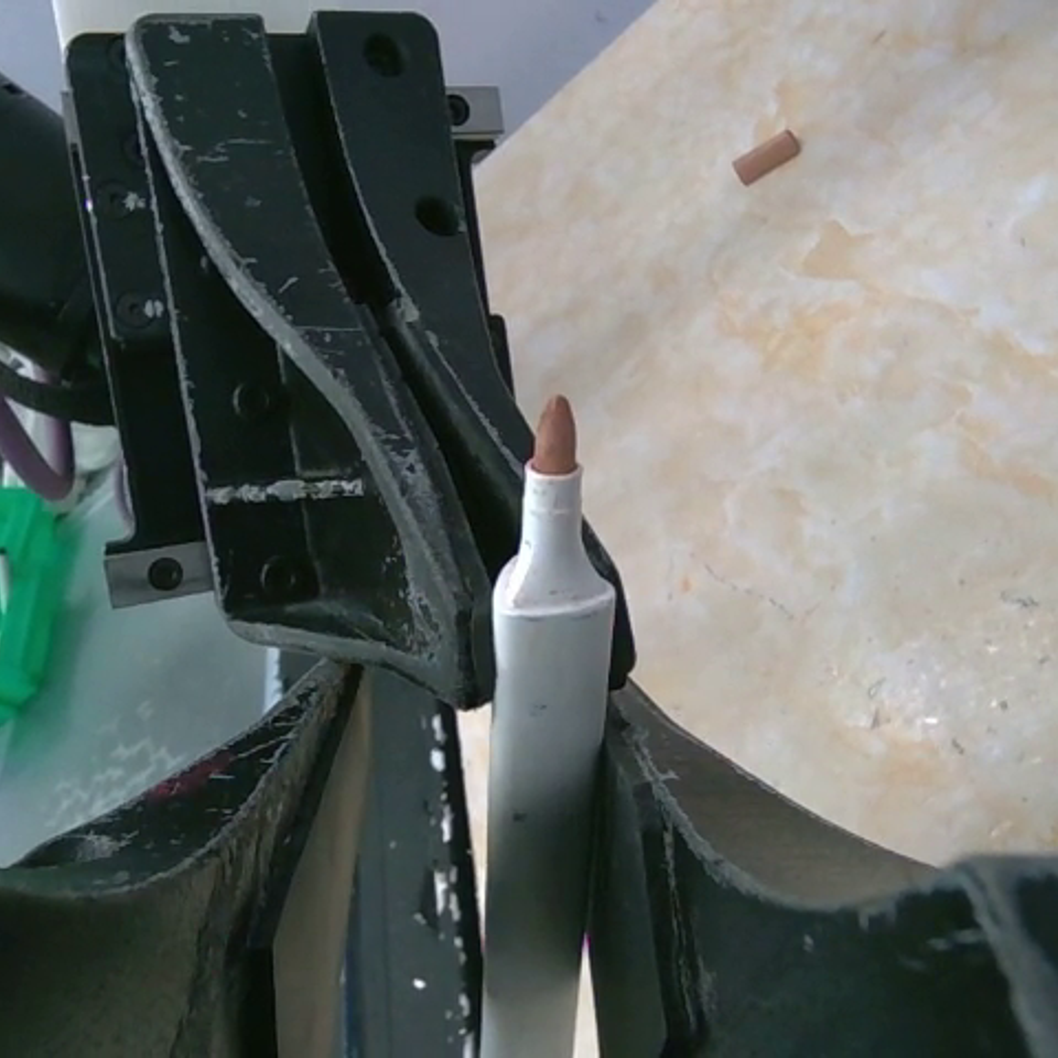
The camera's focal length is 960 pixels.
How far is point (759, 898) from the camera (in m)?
0.05
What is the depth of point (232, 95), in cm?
14.7
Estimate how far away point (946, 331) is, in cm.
35.5
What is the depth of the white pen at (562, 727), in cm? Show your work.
Actual span: about 1.2 cm
Opposite edges: (492, 726), (602, 729)
Apparent span = sqrt((602 - 492)^2 + (729 - 726)^2) = 110 px
Depth = focal length * actual span / apparent span = 960 * 1.2 / 110 = 10.5 cm
